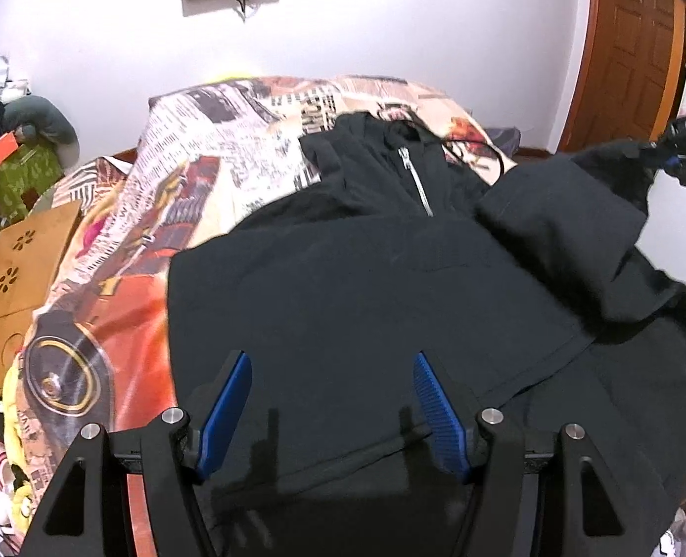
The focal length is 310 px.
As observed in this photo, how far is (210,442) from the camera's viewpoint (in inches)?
2.63

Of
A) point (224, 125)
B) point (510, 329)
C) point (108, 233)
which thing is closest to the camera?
point (510, 329)

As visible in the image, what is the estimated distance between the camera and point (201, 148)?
1.412ft

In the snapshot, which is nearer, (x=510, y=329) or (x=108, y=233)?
(x=510, y=329)

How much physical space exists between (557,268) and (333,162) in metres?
0.261

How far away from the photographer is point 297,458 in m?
0.147

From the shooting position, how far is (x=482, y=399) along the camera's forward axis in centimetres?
16.8

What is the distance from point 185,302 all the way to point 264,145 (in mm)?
350

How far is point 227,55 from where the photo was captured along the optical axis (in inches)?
39.18

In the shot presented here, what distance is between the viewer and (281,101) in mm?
564

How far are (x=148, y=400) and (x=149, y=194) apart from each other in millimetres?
338

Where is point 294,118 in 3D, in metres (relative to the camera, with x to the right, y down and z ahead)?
(-0.094, -0.313, 0.529)

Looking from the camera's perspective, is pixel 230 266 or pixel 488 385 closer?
pixel 488 385

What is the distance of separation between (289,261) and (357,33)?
1.374m

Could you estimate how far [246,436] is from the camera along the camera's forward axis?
0.158 metres

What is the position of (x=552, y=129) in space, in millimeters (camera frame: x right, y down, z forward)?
(1556, -1098, 1644)

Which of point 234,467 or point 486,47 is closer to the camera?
point 234,467

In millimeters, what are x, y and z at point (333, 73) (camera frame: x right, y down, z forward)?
(-38, -966, 1199)

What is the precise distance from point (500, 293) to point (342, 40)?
1392 mm

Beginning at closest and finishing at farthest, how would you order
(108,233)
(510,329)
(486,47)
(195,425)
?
(195,425) → (510,329) → (108,233) → (486,47)

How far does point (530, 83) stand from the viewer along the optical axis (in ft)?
4.461

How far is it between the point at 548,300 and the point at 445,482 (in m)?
0.179

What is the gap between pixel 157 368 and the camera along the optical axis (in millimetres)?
210
